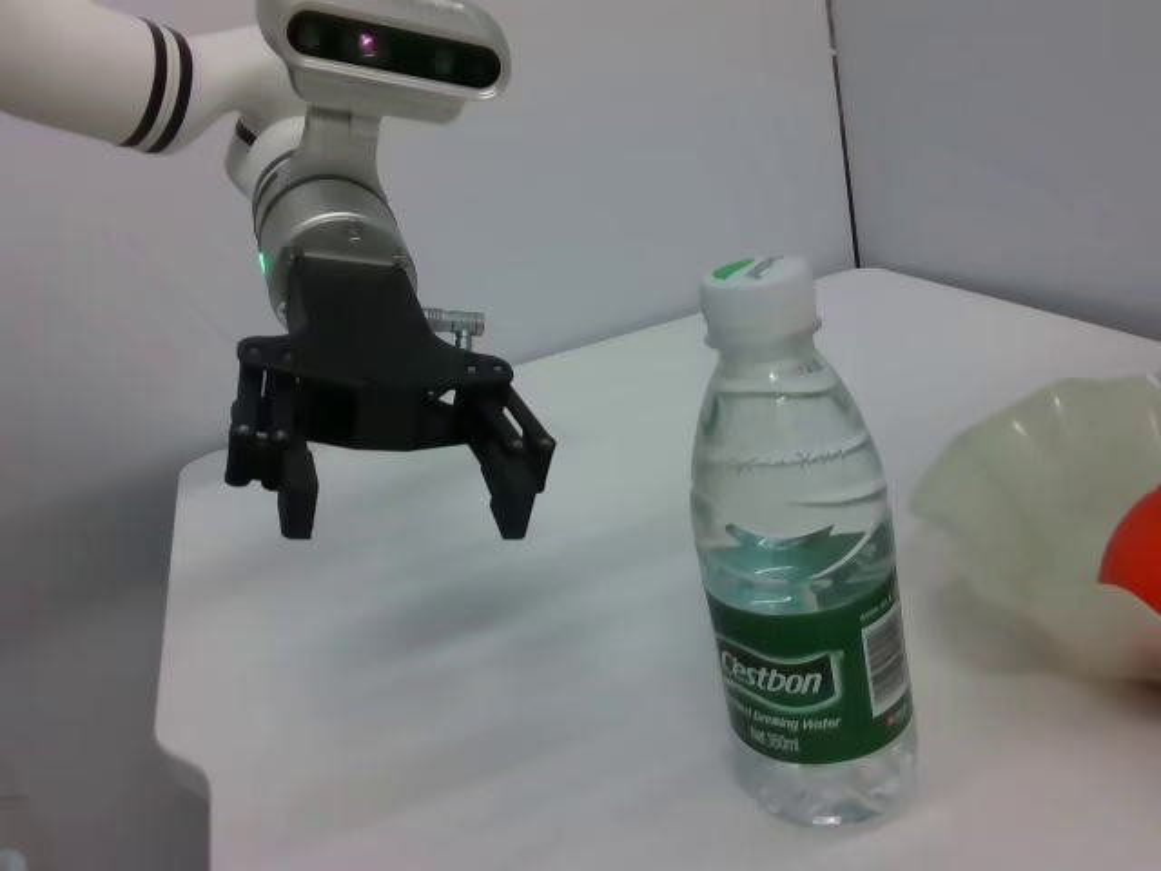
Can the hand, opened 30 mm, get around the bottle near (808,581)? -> No
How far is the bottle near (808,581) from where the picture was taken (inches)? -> About 12.5 in
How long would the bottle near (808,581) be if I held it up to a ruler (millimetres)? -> About 181 mm
